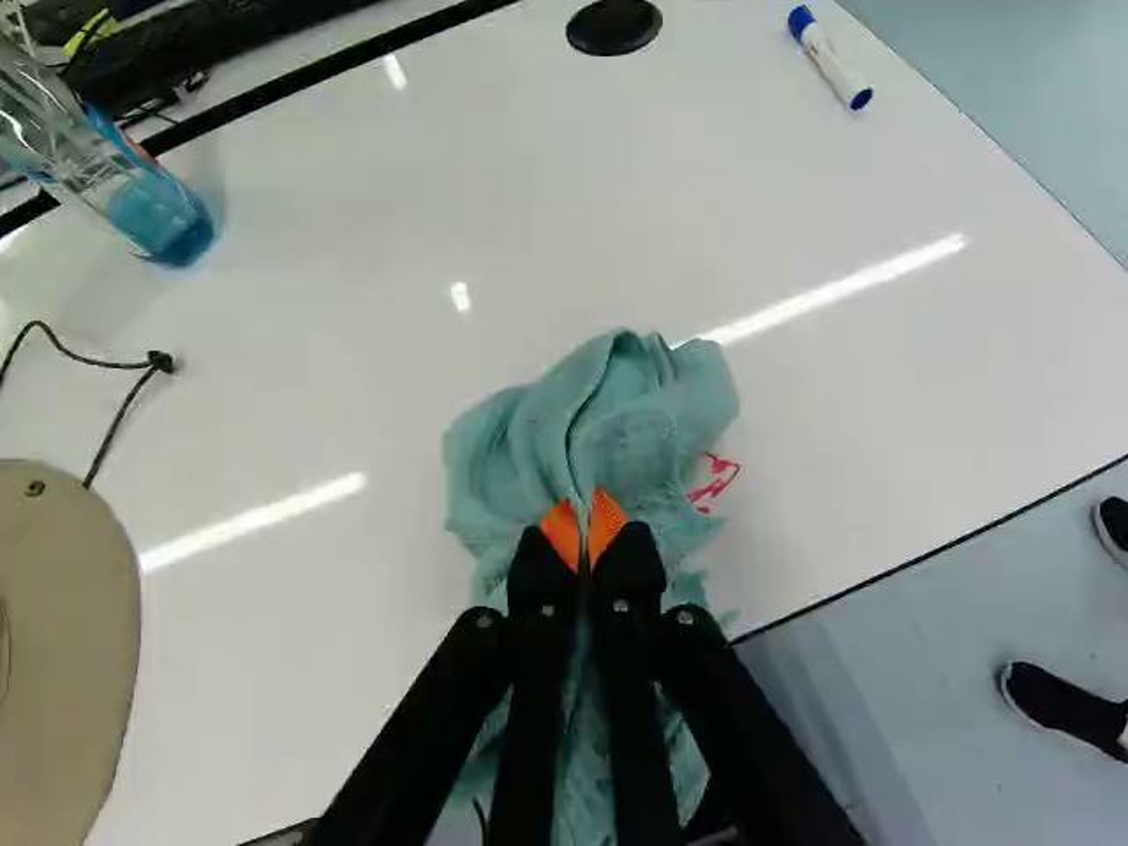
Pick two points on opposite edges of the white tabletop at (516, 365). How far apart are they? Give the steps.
Actual size ≈ 67.7 cm
Edge pixels: (128, 528), (1009, 159)
Apparent size = √((1009 − 128)² + (528 − 159)²) = 955 px
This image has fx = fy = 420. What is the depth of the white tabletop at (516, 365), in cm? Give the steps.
Distance from the camera = focal length × actual size / apparent size = 420 × 67.7 / 955 = 29.8 cm
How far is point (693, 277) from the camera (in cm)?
29.4
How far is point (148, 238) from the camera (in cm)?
32.3
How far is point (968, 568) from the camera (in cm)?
90.1
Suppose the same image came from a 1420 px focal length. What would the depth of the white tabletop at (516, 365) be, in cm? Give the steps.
Distance from the camera = focal length × actual size / apparent size = 1420 × 67.7 / 955 = 100.7 cm
